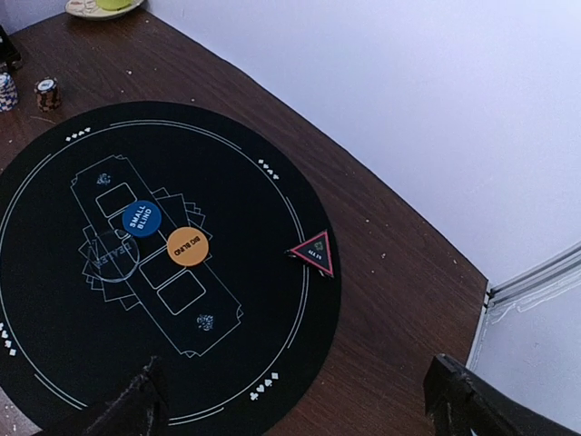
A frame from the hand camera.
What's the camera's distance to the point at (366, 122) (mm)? 481 mm
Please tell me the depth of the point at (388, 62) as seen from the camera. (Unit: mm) 398 mm
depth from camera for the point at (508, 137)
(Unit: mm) 356 mm
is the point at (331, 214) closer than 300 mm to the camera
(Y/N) N
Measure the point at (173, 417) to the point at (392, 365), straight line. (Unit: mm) 269 mm
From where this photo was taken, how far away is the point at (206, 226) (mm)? 361 mm
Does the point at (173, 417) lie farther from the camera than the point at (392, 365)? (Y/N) N
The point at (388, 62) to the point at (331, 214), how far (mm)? 242 mm
